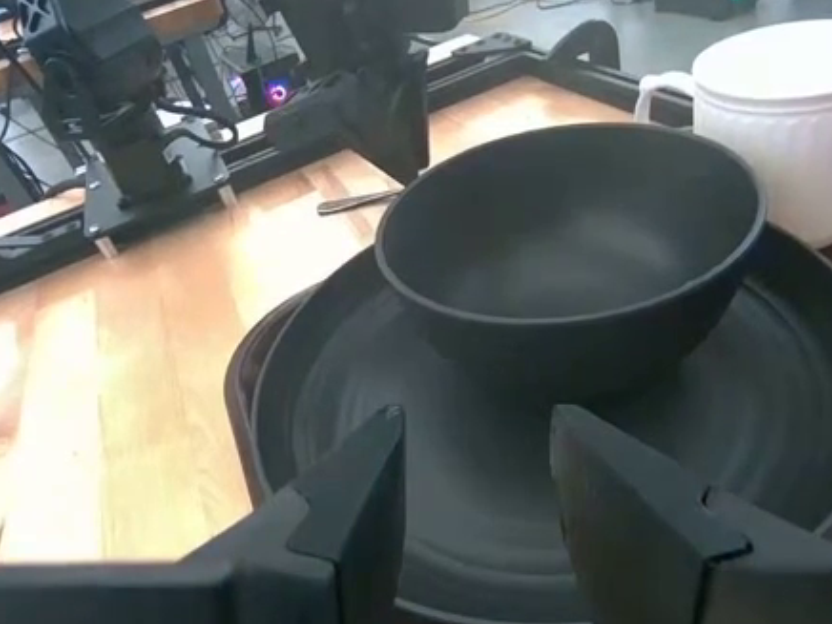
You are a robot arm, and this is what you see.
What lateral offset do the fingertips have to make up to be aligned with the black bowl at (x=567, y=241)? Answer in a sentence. To line the gripper up with the black bowl at (x=567, y=241), it needs to move 5 cm right.
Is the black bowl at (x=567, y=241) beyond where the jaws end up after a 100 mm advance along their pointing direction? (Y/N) Y
